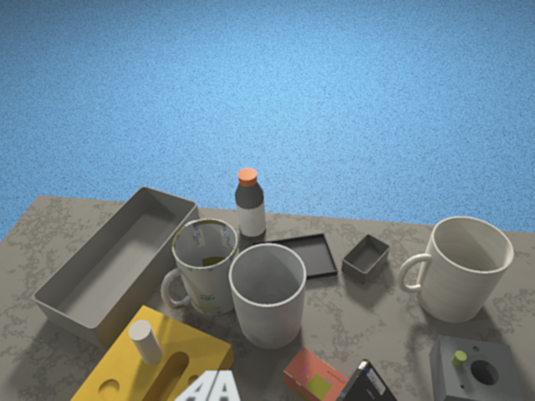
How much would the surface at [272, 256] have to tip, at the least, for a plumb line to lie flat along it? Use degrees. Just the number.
1

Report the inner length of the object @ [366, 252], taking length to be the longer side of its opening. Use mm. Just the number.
71

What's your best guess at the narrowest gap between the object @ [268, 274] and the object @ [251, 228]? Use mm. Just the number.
105

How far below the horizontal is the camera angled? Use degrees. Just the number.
43

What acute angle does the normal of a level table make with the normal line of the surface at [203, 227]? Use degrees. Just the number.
89

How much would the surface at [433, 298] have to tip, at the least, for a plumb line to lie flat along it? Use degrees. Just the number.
3

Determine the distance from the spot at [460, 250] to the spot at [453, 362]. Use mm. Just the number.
179

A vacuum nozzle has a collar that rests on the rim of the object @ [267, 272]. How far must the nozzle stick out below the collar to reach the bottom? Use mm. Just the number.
111

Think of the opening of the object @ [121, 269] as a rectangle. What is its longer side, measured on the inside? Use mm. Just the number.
261

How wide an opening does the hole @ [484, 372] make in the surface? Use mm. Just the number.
30

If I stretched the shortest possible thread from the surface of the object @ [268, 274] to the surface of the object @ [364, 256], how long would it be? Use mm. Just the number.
96

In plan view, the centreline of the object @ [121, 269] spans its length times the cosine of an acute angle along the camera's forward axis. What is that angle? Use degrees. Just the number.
27

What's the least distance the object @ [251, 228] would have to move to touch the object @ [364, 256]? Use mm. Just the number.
143

